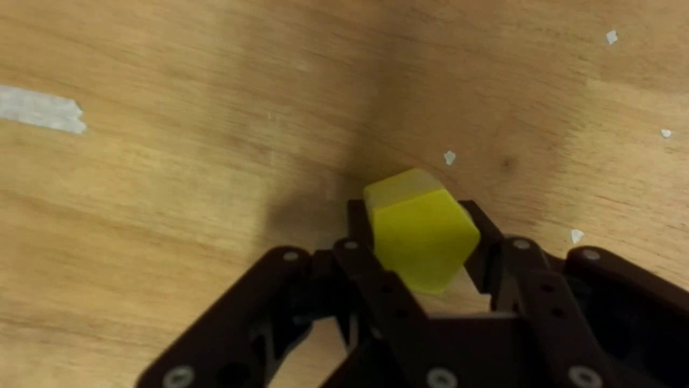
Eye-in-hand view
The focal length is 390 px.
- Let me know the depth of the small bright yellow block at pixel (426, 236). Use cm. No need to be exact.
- About 14cm from the camera.
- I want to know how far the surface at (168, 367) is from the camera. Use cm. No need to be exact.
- 8cm, roughly.
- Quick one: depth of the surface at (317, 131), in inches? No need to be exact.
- Around 6in.
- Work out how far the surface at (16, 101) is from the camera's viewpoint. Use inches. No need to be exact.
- It's roughly 6in from the lens.
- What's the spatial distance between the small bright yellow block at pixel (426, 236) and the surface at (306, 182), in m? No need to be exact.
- approx 0.06m
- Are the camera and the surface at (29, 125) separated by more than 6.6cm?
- yes
